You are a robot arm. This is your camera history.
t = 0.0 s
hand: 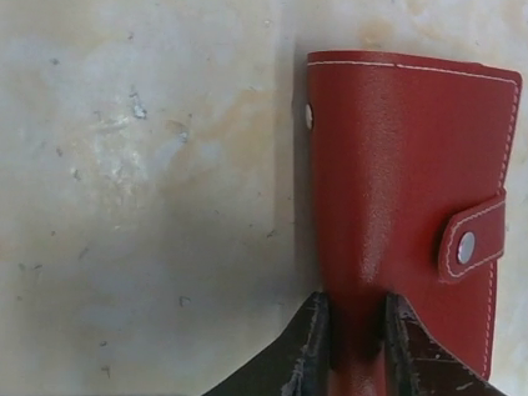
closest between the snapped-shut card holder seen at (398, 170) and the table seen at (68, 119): the table
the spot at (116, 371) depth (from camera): 0.127m
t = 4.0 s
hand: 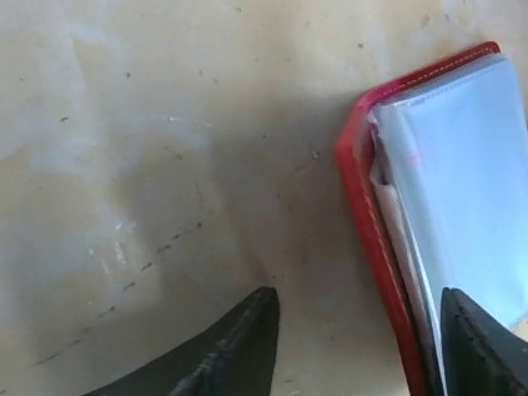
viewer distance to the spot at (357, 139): 0.162m
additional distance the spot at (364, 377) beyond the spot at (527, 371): 0.092m
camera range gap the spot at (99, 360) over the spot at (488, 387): 0.048m
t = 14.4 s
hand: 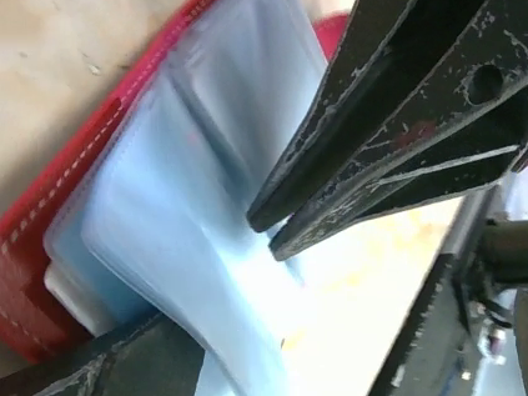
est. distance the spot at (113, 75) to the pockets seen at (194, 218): 0.041m
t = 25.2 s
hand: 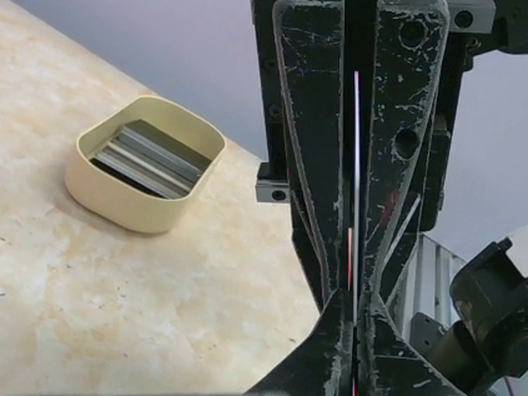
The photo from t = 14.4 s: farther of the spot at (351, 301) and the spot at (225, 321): the spot at (351, 301)
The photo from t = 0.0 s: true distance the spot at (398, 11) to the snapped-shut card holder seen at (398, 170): 0.055m
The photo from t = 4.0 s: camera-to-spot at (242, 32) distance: 0.153m
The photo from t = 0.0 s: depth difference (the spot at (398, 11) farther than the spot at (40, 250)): 0.045m
